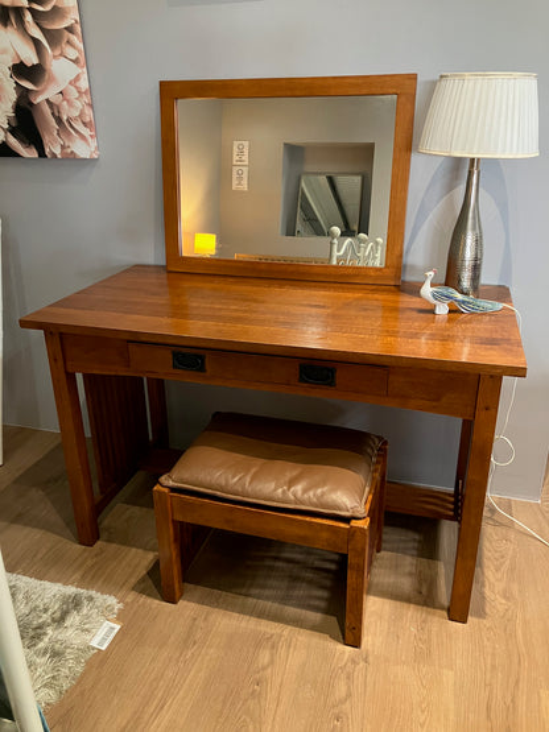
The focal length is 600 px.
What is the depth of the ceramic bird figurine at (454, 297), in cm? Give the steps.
Endpoints: (425, 274), (501, 310)
Physical size ≈ 20.3 cm
Apparent size = sqrt((501 - 425)^2 + (310 - 274)^2) = 84 px
Distance from the camera = focal length * physical size / apparent size = 600 * 20.3 / 84 = 145.0 cm
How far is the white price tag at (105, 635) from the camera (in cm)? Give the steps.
Endpoints: (113, 622), (95, 649)
Physical size ≈ 8.2 cm
Apparent size = sqrt((113 - 95)^2 + (649 - 622)^2) = 32 px
Distance from the camera = focal length * physical size / apparent size = 600 * 8.2 / 32 = 153.8 cm
